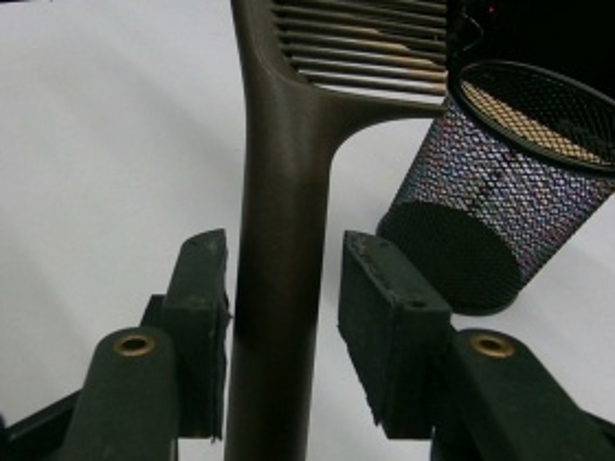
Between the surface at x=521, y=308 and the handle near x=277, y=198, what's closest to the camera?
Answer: handle near x=277, y=198
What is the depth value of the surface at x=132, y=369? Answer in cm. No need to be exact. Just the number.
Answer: 6
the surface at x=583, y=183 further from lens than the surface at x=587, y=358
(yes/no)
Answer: No.
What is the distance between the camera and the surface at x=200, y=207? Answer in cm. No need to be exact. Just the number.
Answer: 26
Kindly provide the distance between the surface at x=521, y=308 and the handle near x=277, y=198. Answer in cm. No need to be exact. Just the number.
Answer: 22
